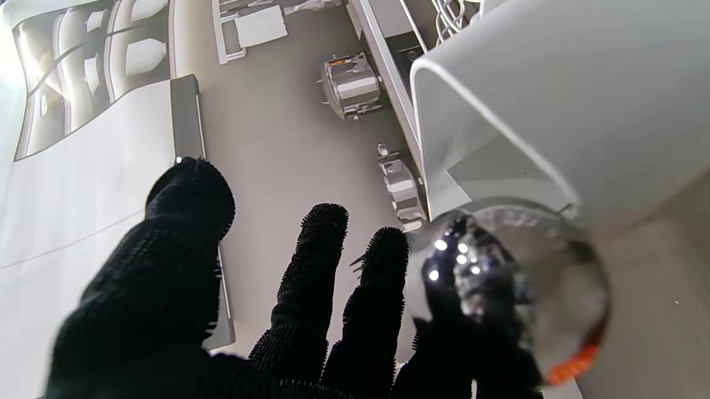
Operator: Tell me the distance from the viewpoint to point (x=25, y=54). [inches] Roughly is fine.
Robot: Roughly 29 in from the viewpoint.
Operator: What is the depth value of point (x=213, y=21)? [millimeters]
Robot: 637 mm, roughly.
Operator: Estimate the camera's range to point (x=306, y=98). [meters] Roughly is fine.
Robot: It's 0.55 m away.
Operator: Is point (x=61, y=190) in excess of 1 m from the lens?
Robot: no
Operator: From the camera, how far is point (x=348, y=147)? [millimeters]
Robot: Approximately 511 mm.
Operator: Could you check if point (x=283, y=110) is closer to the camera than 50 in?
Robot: yes
